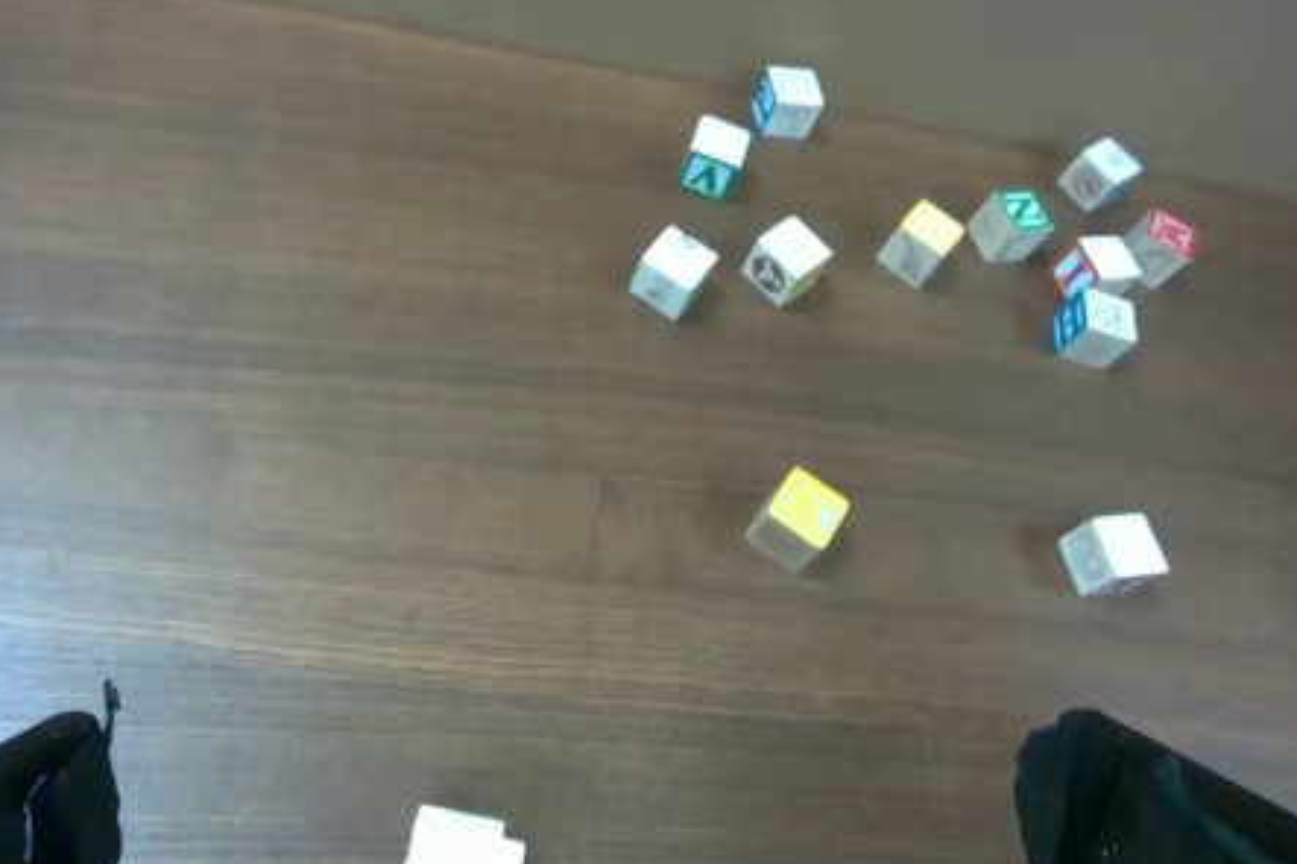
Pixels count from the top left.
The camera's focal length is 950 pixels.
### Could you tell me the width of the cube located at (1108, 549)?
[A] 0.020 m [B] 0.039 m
B

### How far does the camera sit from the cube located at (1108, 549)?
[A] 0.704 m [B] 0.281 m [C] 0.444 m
C

